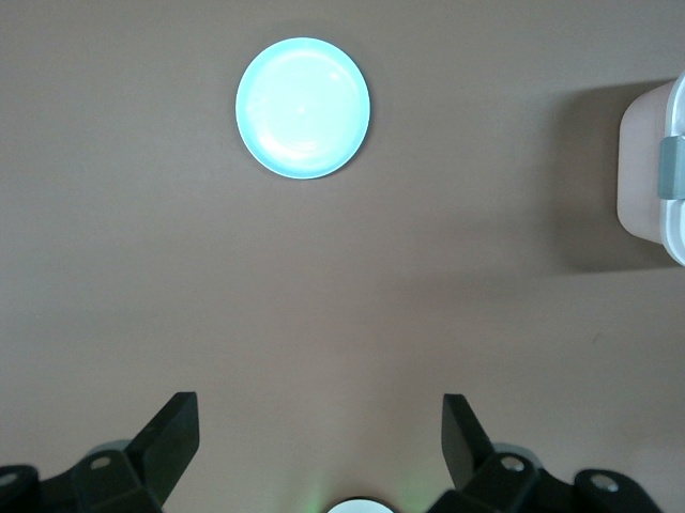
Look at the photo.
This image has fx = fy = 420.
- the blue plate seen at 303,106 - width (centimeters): 19
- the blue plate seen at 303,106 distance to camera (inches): 23
